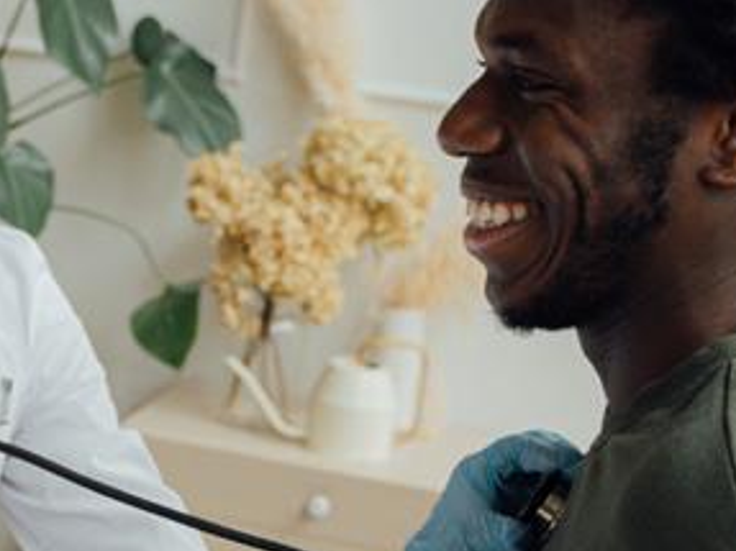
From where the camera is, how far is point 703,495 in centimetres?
75

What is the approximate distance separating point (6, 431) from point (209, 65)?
1.09 metres

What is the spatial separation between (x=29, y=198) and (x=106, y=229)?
25 cm

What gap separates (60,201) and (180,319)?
0.31m

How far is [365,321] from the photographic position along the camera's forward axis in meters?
2.67

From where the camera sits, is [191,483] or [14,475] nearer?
[14,475]

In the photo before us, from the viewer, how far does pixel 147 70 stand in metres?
2.53

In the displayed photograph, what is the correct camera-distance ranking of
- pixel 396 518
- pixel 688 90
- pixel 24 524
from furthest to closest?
pixel 396 518, pixel 24 524, pixel 688 90

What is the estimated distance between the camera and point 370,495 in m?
2.36

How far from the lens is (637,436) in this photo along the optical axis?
2.77 ft

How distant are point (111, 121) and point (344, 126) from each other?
416 mm

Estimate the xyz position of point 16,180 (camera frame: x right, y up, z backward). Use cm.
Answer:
(-43, 12, -250)

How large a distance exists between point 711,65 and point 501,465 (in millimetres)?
413

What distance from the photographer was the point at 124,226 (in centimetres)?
272

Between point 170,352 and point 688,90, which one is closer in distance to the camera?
point 688,90

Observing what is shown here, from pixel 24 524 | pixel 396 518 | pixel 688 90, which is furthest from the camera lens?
pixel 396 518

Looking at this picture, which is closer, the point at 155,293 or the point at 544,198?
the point at 544,198

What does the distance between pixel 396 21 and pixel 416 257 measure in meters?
0.30

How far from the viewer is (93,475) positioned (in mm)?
1481

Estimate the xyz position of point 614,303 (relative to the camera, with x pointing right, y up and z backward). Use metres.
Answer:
(0.10, -0.01, -0.89)

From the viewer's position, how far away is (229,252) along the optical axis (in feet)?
8.12

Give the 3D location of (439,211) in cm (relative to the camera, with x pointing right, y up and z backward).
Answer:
(9, 8, -263)

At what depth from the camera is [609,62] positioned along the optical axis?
0.84m
